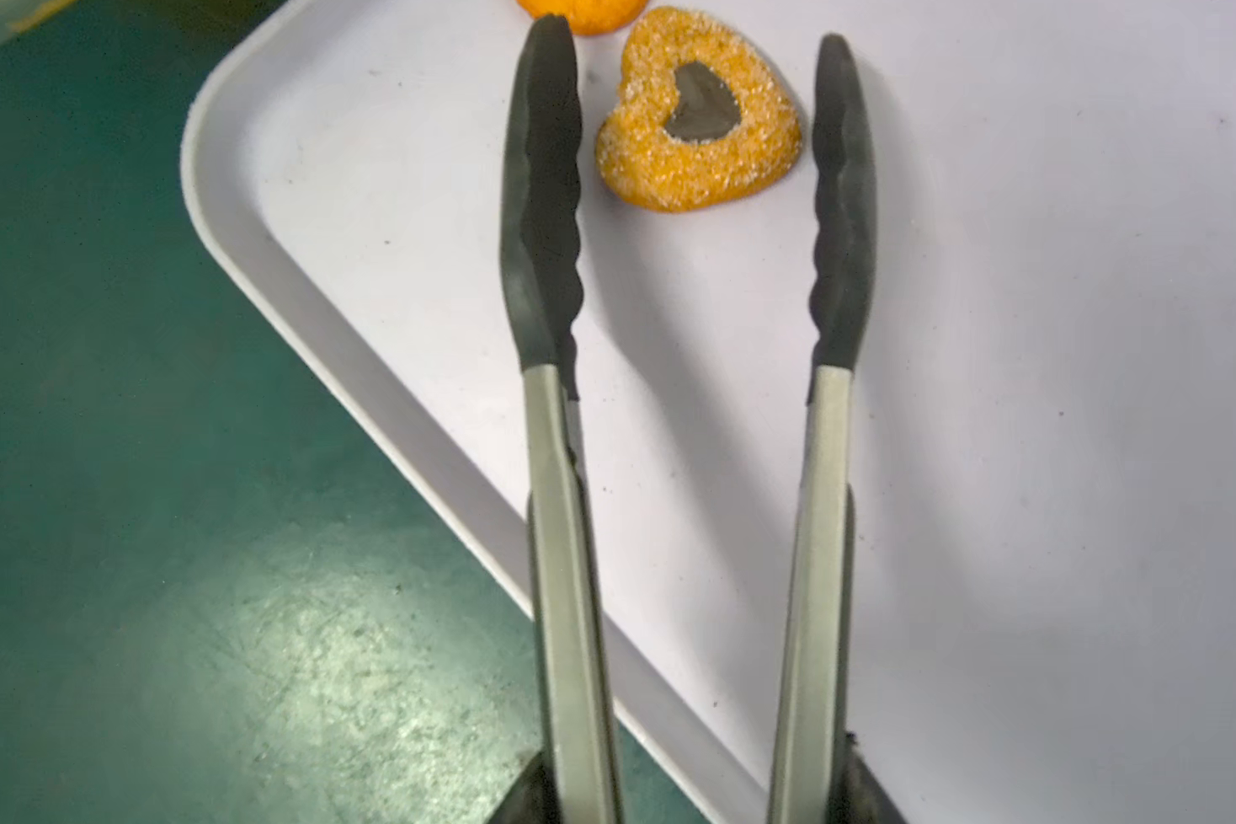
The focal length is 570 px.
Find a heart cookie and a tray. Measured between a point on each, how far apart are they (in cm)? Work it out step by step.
Heart cookie: at (697, 141), depth ≈ 14.8 cm
Tray: at (1164, 718), depth ≈ 15.0 cm
Offset in the image plane ≈ 18.8 cm
Depth offset = 15.0 − 14.8 = 0.2 cm
Total distance = √(offset in the image plane² + depth offset²) = √(18.8² + 0.2²) = 18.8 cm
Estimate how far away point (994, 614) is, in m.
0.151
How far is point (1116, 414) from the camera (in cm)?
15.6
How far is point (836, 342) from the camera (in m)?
0.106
